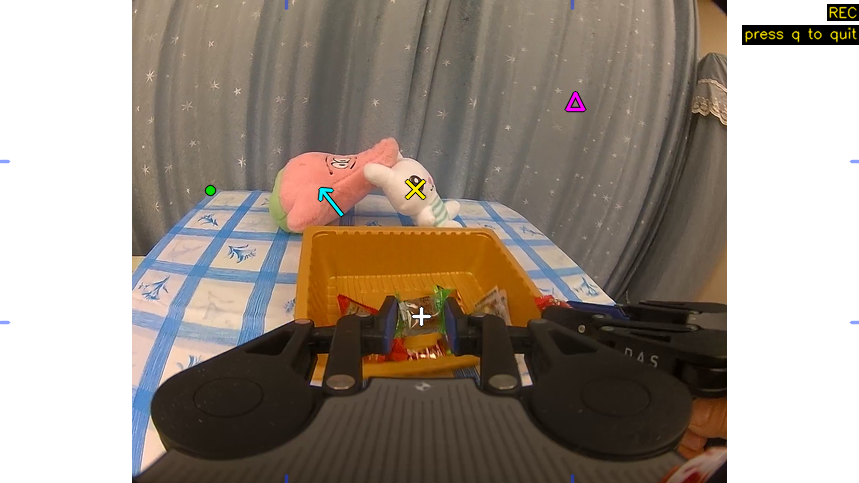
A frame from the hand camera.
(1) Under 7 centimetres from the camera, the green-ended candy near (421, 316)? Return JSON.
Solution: {"value": false}
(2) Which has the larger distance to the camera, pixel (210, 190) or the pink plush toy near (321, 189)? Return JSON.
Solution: {"value": "pixel (210, 190)"}
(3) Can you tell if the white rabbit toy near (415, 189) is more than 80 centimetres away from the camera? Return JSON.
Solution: {"value": false}
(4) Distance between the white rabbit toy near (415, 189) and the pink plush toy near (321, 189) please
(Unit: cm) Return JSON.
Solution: {"value_cm": 14.5}
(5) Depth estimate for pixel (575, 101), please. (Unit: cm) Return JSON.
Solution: {"value_cm": 66.7}
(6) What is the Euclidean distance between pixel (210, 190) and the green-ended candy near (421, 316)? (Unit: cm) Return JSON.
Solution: {"value_cm": 72.7}
